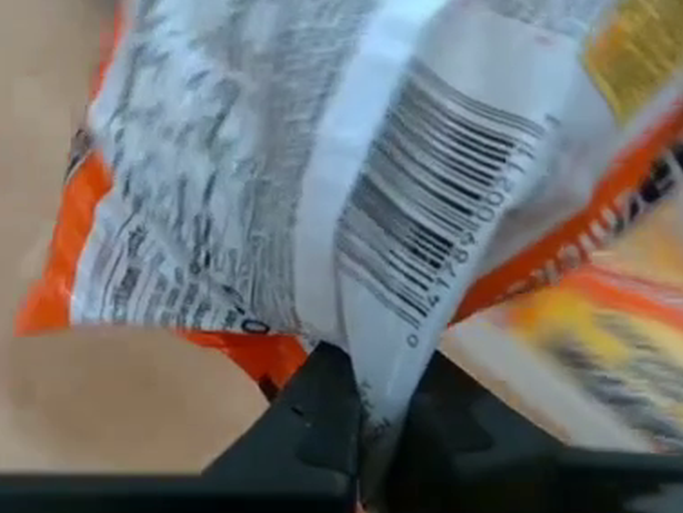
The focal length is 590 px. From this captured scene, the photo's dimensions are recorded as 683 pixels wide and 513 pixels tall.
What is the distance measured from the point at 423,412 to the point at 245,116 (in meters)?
0.066

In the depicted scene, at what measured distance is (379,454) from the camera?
0.086m

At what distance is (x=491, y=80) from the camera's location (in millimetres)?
85

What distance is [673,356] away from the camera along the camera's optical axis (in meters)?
0.301

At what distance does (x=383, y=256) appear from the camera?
0.293 feet

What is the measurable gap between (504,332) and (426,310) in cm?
20.3

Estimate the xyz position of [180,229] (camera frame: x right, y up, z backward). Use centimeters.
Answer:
(-3.3, 0.6, -11.9)

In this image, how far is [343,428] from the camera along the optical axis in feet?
0.219

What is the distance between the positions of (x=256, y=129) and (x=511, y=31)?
47 millimetres

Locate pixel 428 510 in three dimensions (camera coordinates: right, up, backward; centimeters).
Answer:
(1.0, -3.0, -7.1)

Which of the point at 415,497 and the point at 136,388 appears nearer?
the point at 415,497

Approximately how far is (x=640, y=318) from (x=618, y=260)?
0.030m

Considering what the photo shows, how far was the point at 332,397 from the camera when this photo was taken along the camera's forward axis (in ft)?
0.246

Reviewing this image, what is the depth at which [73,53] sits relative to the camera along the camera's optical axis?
0.802 feet

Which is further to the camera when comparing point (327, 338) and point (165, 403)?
point (165, 403)

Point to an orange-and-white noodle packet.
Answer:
(319, 149)

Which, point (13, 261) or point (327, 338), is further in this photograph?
point (13, 261)

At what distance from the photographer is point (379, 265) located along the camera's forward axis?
0.090 metres
